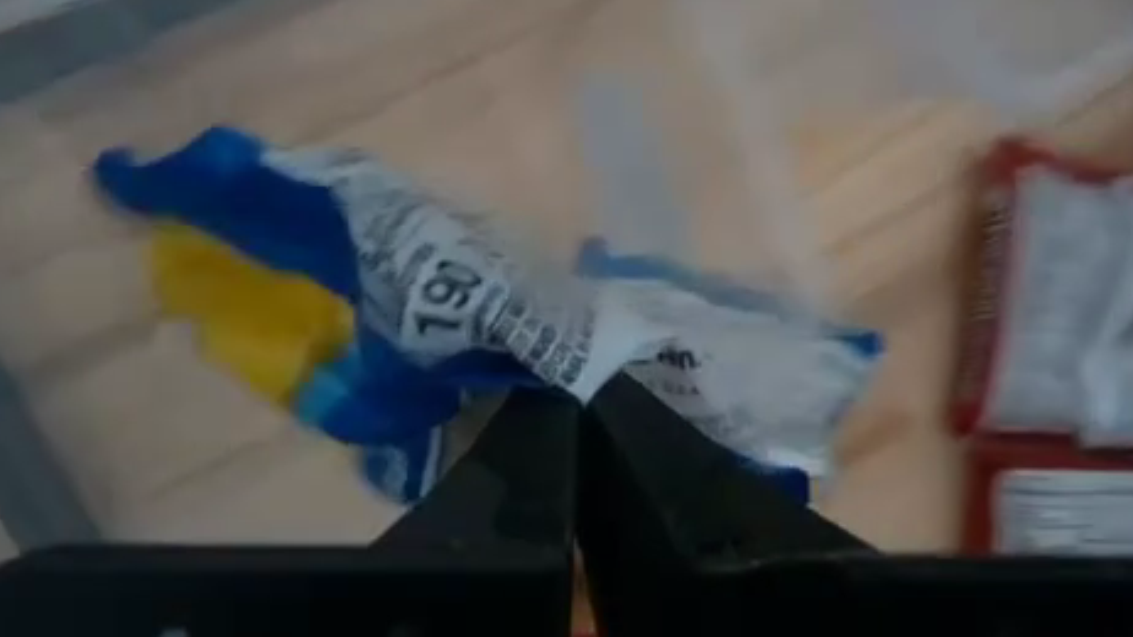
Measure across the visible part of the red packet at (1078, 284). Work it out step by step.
Physical size ≈ 12.7 cm
Edges: (1059, 435), (1094, 168)
Size in pixels = √((1094 − 1059)² + (435 − 168)²) = 269 px
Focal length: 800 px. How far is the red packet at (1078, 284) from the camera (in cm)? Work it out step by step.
Depth = focal length × physical size ÷ size in pixels = 800 × 12.7 ÷ 269 = 37.8 cm
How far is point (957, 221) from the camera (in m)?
0.380
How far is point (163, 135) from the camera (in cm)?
30.1
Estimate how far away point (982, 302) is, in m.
0.372
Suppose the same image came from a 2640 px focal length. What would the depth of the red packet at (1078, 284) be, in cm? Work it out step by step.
Depth = focal length × physical size ÷ size in pixels = 2640 × 12.7 ÷ 269 = 124.6 cm
